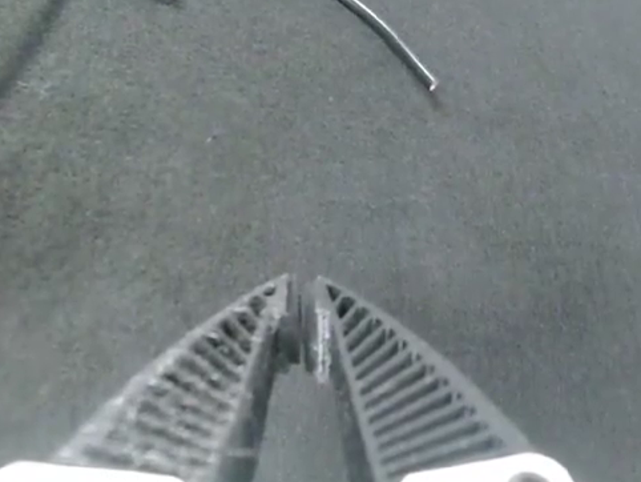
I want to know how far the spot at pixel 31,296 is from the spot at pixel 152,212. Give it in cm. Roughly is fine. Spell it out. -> four centimetres
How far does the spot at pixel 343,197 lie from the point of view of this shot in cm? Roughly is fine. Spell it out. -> twenty centimetres
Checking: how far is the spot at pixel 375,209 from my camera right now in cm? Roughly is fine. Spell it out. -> twenty centimetres
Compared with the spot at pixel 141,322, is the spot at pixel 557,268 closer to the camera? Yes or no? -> no
